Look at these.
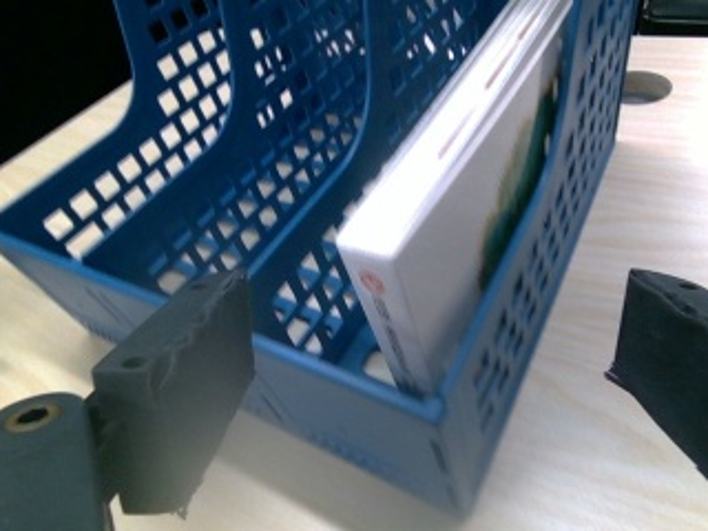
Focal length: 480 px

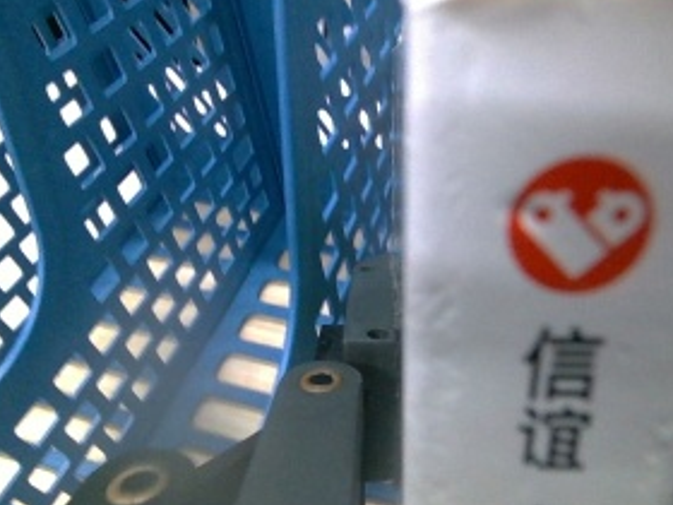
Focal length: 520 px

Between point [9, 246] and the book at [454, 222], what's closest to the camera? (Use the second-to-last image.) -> The book at [454, 222] is nearer the lens.
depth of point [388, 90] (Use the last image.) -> Roughly 7.5 inches from the viewpoint.
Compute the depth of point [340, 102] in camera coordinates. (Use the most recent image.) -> The camera is 5.8 inches from point [340, 102].
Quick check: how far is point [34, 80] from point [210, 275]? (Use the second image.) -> 5.3 inches
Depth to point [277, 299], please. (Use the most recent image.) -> Approximately 11.2 inches.
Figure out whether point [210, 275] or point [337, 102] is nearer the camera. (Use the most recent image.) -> It's point [337, 102].
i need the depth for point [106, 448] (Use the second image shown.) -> 8.2 inches, roughly.
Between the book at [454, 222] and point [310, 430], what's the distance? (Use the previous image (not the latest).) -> Somewhere around 4.7 inches.
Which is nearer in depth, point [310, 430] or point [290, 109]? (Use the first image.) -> That's point [310, 430].
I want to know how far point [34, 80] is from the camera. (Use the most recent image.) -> Looks like 6.1 inches.
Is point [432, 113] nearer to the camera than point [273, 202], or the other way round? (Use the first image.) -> Point [432, 113] is closer.
